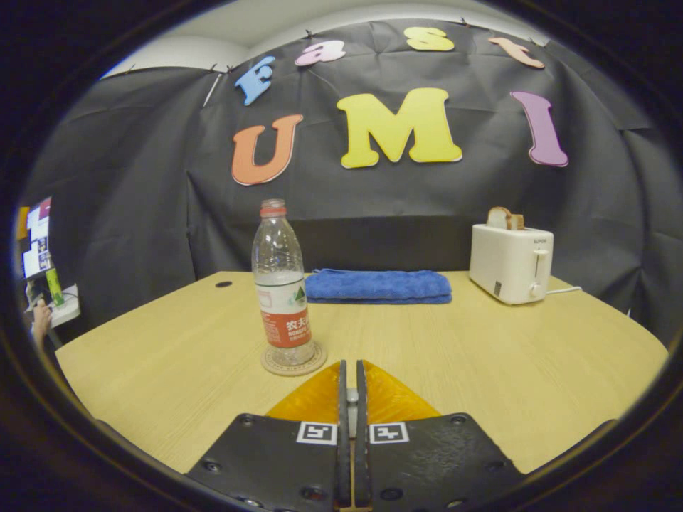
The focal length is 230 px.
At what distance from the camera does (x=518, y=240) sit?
326 millimetres

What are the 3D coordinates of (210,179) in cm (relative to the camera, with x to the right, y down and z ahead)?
(-56.5, -37.1, 80.4)

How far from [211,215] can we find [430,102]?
937mm

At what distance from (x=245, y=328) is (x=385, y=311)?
0.262 meters

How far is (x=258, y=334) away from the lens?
339 mm

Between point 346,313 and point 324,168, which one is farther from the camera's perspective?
point 324,168

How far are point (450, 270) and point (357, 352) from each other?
1.490 ft

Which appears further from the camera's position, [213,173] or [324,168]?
[213,173]

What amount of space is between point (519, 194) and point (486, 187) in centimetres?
10.9

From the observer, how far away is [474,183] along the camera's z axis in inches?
20.47

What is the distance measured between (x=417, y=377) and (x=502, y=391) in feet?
0.345

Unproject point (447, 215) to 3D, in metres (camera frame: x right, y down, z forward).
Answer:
(0.288, -0.130, 0.567)

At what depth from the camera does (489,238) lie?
427 mm

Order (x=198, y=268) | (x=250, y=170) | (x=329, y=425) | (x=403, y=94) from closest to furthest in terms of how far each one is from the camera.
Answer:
1. (x=329, y=425)
2. (x=403, y=94)
3. (x=250, y=170)
4. (x=198, y=268)

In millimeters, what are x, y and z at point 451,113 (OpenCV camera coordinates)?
(319, -494, 495)

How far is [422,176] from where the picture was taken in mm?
574

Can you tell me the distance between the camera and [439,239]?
1.948ft

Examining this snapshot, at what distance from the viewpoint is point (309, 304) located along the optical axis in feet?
1.542

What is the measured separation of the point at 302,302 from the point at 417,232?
0.462 metres

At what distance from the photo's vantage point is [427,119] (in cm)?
53.1

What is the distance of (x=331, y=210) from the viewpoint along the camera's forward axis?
673 mm

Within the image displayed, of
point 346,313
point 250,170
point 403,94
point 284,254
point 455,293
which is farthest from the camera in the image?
point 250,170

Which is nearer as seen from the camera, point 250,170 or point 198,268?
point 250,170
